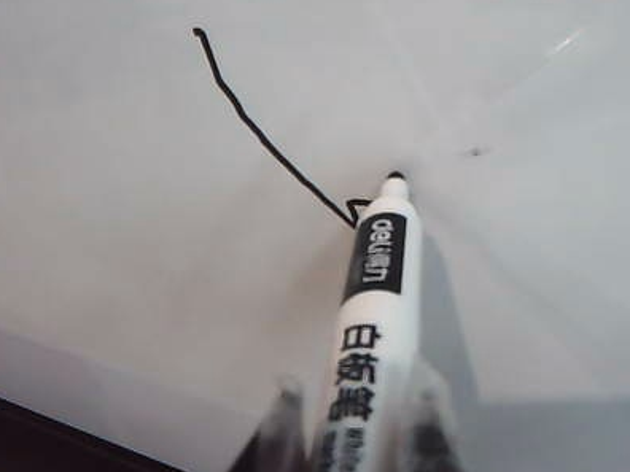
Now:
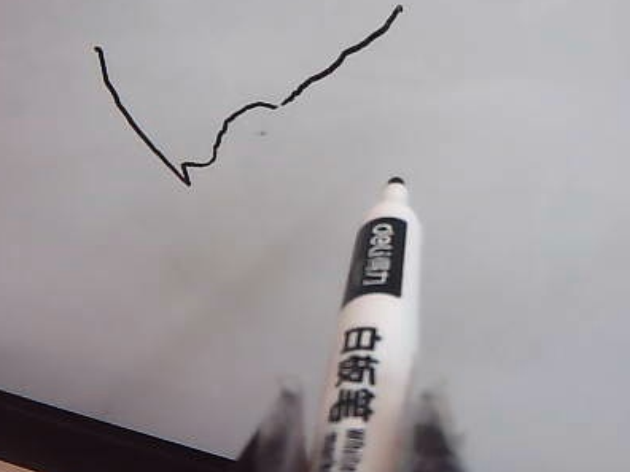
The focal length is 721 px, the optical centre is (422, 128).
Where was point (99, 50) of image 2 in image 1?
[200, 32]
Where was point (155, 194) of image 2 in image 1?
[313, 244]
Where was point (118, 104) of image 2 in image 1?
[242, 114]
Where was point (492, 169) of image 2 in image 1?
out of view
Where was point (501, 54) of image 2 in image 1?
out of view
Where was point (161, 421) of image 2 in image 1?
out of view
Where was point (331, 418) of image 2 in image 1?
on the gripper
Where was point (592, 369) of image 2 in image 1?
out of view
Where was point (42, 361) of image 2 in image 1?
[202, 437]
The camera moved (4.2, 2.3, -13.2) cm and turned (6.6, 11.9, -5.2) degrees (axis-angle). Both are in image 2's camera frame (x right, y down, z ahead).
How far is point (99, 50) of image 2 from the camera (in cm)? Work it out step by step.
Same point in image 1: (200, 32)
Lens distortion: small
Without the rotation = (200, 32) rotated by (-6.6, -11.9, 5.2) degrees = (33, 83)
Parallax in x = 33 − 99 = -66 px
Pixels from centre = 33 − 422 = -389 px
Depth = (focal length × move right − pixels from centre × move ahead) ÷ parallax = (721 × 4.2 − (-389) × (-13.2)) ÷ (-66) = (3028.2 − 5134.8) ÷ (-66) = -2106.6 ÷ (-66) = 31.9 cm
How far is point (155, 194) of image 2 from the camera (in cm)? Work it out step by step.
Same point in image 1: (313, 244)
Lens distortion: small
Without the rotation = (313, 244) rotated by (-6.6, -11.9, 5.2) degrees = (132, 322)
Parallax in y = 322 − 194 = 128 px
Pixels from centre = 322 − 128 = 194 px
Depth = (focal length × move down − pixels from centre × move ahead) ÷ parallax = (721 × 2.3 − 194 × (-13.2)) ÷ 128 = (1658.3 − (-2560.8)) ÷ 128 = 4219.1 ÷ 128 = 33.0 cm
